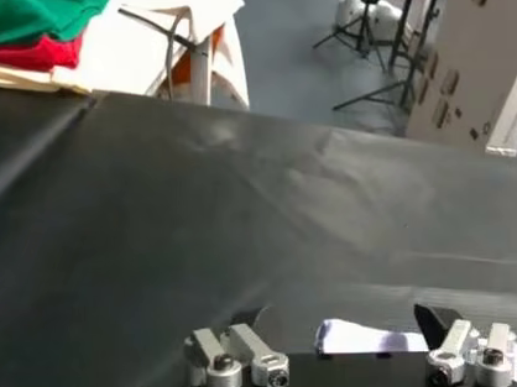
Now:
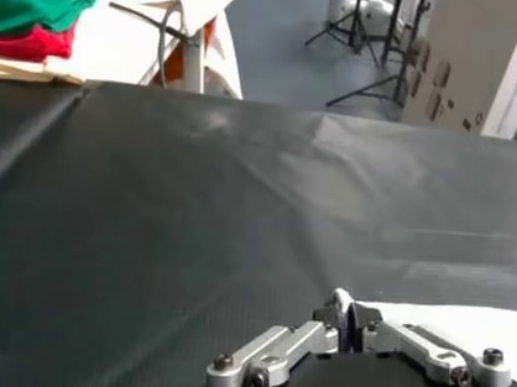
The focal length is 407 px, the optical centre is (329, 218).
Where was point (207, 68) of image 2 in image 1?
[214, 73]
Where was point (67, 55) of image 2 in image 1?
[74, 64]
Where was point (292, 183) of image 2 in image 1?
[298, 202]
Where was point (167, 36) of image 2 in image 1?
[175, 44]
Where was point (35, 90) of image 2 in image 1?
[40, 100]
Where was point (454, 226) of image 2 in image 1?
[462, 251]
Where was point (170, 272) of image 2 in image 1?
[171, 297]
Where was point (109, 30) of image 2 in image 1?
[117, 37]
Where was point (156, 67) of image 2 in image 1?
[163, 75]
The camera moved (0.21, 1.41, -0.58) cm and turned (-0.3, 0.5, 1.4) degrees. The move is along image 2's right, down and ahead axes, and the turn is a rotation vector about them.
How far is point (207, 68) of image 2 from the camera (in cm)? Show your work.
In image 1: (214, 73)
Lens distortion: small
Corrected for the turn = (214, 73) rotated by (0.3, -0.5, -1.4) degrees = (206, 73)
Parallax in y = 73 - 68 = 5 px, too small to triangulate
Depth ~ 91.3 cm
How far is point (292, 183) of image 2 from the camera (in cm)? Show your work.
In image 1: (298, 202)
Lens distortion: small
Corrected for the turn = (298, 202) rotated by (0.3, -0.5, -1.4) degrees = (294, 201)
Parallax in y = 201 - 183 = 18 px
Pixels from centre = 201 - 218 = -17 px
Depth = (focal length * move down - pixels from centre * move ahead) / parallax = (407 * 1.41 - (-17) * (-0.58)) / 18 = (573.87 - 9.86) / 18 = 564.01 / 18 = 31.3 cm
